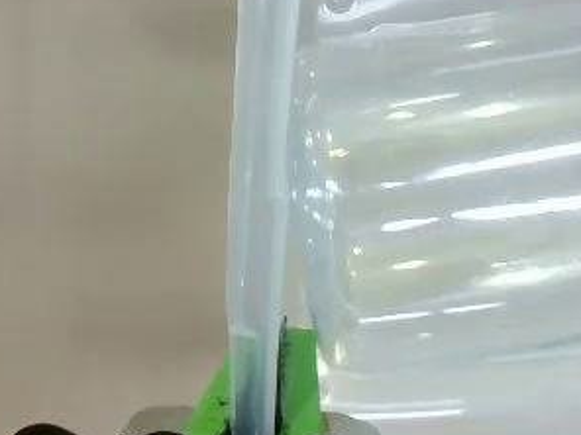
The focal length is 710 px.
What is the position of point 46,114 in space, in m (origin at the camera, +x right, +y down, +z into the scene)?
(-0.126, -0.054, 0.352)

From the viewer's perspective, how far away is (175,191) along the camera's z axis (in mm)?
375

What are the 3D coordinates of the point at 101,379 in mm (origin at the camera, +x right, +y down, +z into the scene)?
(-110, 96, 399)

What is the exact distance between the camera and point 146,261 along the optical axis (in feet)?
1.256

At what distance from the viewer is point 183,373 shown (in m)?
0.407

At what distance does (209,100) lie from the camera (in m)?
0.364

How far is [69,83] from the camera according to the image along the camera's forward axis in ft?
1.146

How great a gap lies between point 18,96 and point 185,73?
8.8 cm

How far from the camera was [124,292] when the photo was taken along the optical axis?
38.6 centimetres

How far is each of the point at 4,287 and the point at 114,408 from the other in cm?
9.9

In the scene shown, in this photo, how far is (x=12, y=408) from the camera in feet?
1.301

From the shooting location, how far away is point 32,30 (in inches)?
13.32

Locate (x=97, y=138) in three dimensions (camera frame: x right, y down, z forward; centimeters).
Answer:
(-10.0, -4.1, 36.0)

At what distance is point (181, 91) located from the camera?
36.0 centimetres

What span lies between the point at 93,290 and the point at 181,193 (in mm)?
75
